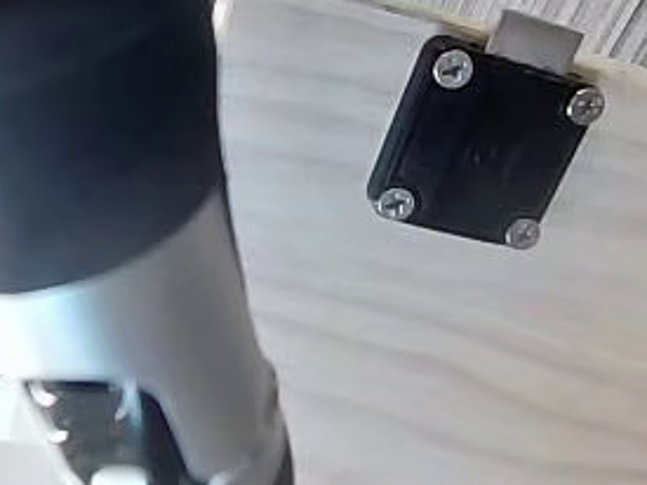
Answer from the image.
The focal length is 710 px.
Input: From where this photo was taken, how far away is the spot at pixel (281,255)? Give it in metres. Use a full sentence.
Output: The spot at pixel (281,255) has a depth from the camera of 0.17 m.
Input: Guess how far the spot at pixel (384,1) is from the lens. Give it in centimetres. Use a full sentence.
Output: In this image, the depth of the spot at pixel (384,1) is roughly 15 cm.
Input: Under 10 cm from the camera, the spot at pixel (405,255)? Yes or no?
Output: no
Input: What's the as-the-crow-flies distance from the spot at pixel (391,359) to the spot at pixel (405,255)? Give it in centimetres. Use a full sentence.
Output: The direct distance between the spot at pixel (391,359) and the spot at pixel (405,255) works out to 3 cm.
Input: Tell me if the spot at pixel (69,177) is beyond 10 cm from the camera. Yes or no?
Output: no
